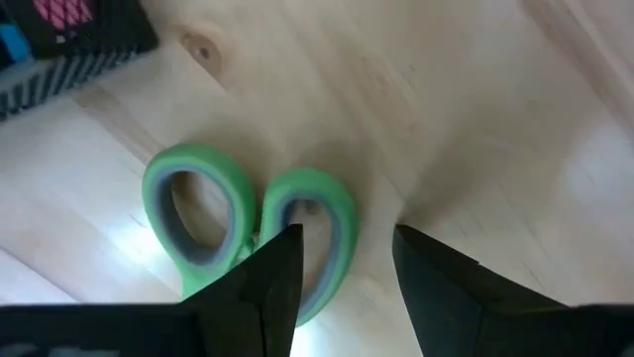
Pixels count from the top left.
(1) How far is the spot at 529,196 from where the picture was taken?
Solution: I'd say 9 cm.
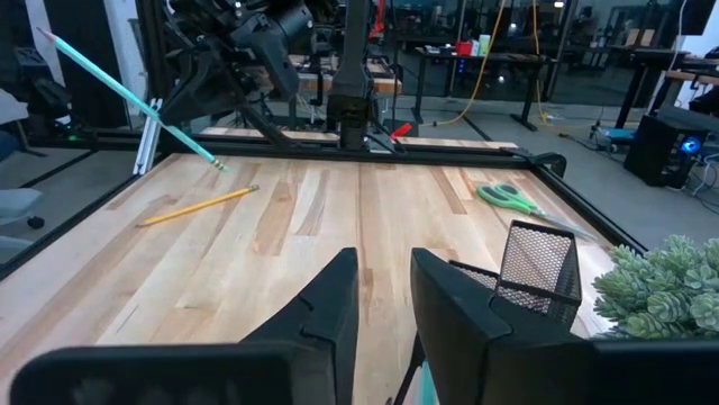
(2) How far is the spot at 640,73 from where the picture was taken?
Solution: I'd say 348 cm.
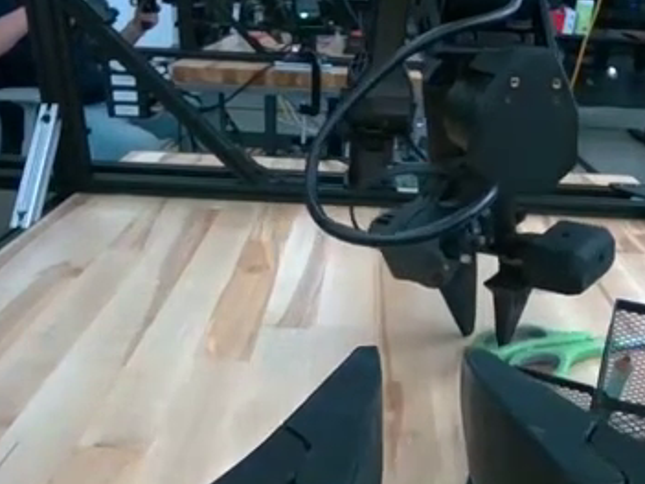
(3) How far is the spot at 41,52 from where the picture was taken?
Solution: I'd say 69 cm.
